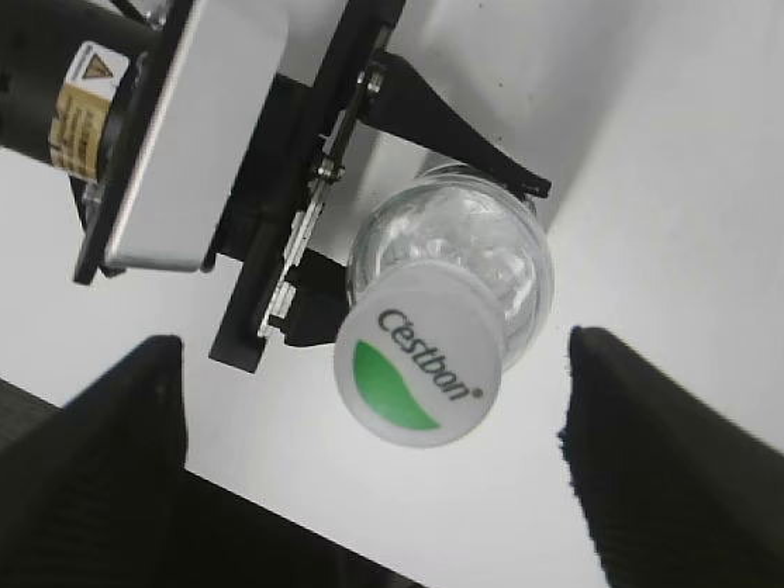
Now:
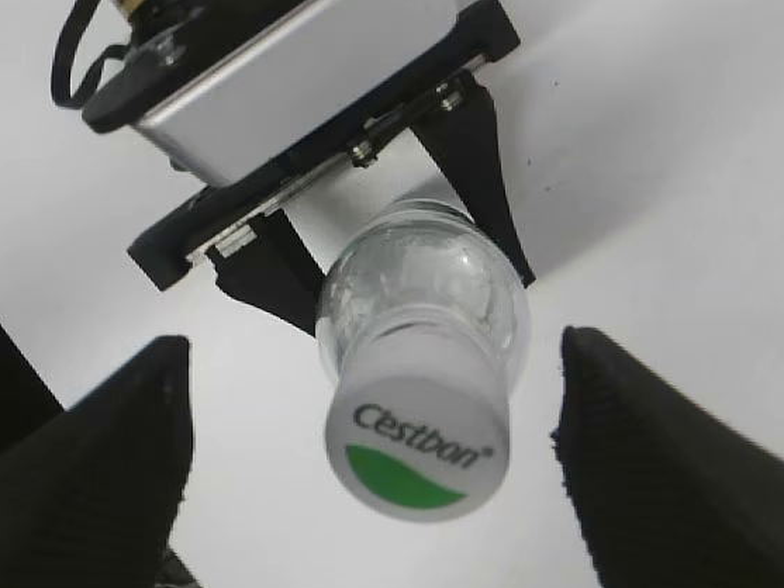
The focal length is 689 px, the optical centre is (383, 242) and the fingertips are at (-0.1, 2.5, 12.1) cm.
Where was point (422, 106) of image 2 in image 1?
[356, 101]
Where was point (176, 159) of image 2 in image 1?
[153, 269]
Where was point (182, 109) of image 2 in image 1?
[123, 230]
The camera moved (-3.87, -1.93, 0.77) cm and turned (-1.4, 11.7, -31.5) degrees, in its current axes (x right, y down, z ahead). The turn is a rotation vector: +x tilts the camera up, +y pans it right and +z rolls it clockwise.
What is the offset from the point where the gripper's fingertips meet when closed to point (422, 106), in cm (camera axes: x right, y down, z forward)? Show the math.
In image 1: (356, 101)
Lens distortion: small
Corrected for the turn = (356, 101) rotated by (1.4, -11.7, 31.5) degrees = (304, 50)
Disparity in x = 304 − 422 = -118 px
Pixels from centre = 304 − 383 = -79 px
Depth = (focal length × move right − pixels from centre × move ahead) ÷ disparity = (689 × (-3.87) − (-79) × 0.77) ÷ (-118) = (-2666.43 − (-60.83)) ÷ (-118) = -2605.6 ÷ (-118) = 22.1 cm
Right of the camera = (x − centre x) × depth ÷ focal length = (422 − 383) × 22.1 ÷ 689 = 1.3 cm
Down from the camera = (y − centre y) × depth ÷ focal length = (106 − 242) × 22.1 ÷ 689 = -4.4 cm
From the fingertips = (right, down, depth) − fingertips = (1.3, -4.4, 22.1) − (-0.1, 2.5, 12.1) = (1.4, -6.9, 10.0) cm
Between the fingers? no
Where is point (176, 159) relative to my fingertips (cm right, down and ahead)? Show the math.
In image 1: (153, 269)
Lens distortion: small
Corrected for the turn = (153, 269) rotated by (1.4, -11.7, 31.5) degrees = (17, 78)
Disparity in x = 17 − 176 = -159 px
Pixels from centre = 17 − 383 = -366 px
Depth = (focal length × move right − pixels from centre × move ahead) ÷ disparity = (689 × (-3.87) − (-366) × 0.77) ÷ (-159) = (-2666.43 − (-281.82)) ÷ (-159) = -2384.61 ÷ (-159) = 15.0 cm
Right of the camera = (x − centre x) × depth ÷ focal length = (176 − 383) × 15.0 ÷ 689 = -4.5 cm
Down from the camera = (y − centre y) × depth ÷ focal length = (159 − 242) × 15.0 ÷ 689 = -1.8 cm
From the fingertips = (right, down, depth) − fingertips = (-4.5, -1.8, 15.0) − (-0.1, 2.5, 12.1) = (-4.4, -4.3, 2.9) cm
Between the fingers? no
